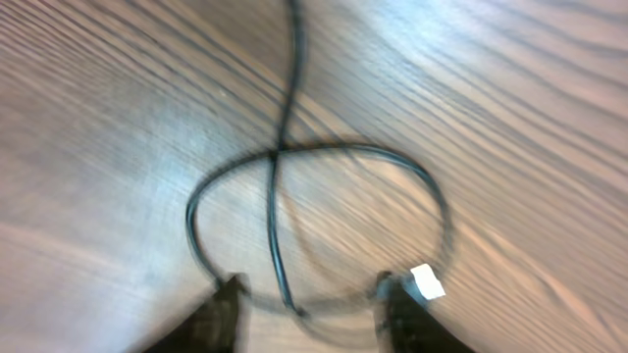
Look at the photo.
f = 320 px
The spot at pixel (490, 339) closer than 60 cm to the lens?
yes
